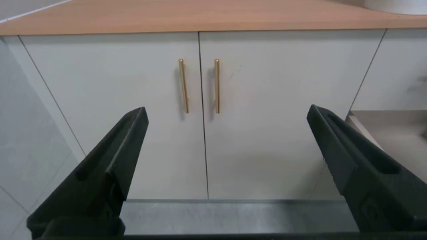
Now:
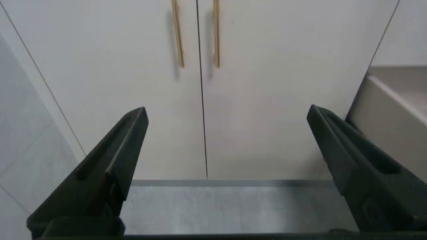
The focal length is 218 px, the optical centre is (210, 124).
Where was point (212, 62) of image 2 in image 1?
[213, 106]
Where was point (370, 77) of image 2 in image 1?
[351, 117]
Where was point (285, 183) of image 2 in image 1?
[280, 201]
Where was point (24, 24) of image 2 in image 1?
[51, 77]
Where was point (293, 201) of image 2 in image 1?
[286, 217]
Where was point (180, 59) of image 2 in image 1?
[185, 106]
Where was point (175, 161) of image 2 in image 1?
[179, 184]
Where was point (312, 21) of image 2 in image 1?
[299, 76]
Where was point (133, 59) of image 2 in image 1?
[144, 104]
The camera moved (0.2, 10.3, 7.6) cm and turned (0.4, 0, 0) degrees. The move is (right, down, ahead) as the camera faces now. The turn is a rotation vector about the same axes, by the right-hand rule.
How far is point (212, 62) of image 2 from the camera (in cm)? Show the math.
In image 1: (213, 106)
Lens distortion: small
With the camera's turn undone = (213, 106) rotated by (-0.4, 0, 0) degrees = (213, 108)
Disparity in y = 108 - 62 = 46 px
Pixels from centre = 108 - 124 = -16 px
Depth = (focal length × move down - pixels from centre × move ahead) / disparity = (218 × 10.3 - (-16) × 7.6) / 46 = (2245.4 - (-121.6)) / 46 = 2367 / 46 = 51.5 cm
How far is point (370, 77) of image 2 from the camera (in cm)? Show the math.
In image 1: (351, 117)
Lens distortion: too large to triangulate
Depth by eye ≈ 52.8 cm
